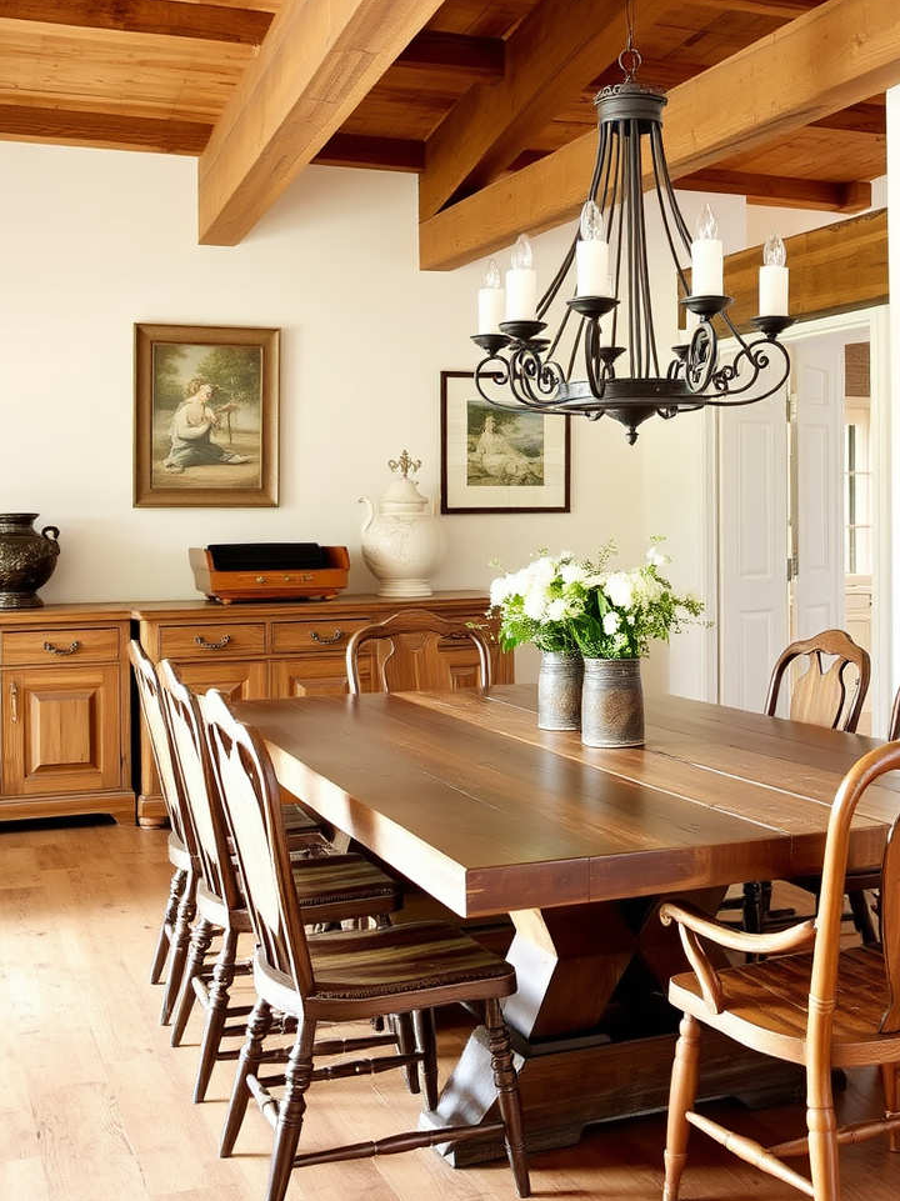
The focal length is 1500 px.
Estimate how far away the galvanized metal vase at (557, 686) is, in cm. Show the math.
Edges: (562, 651), (557, 731)
Physical size ≈ 19.8 cm
Apparent size = √((562 - 557)² + (731 - 651)²) = 80 px
Depth = focal length × physical size / apparent size = 1500 × 19.8 / 80 = 371.2 cm
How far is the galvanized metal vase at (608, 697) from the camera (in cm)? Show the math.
Edges: (612, 659), (612, 747)
Physical size ≈ 20.4 cm
Apparent size = 747 - 659 = 88 px
Depth = focal length × physical size / apparent size = 1500 × 20.4 / 88 = 347.7 cm
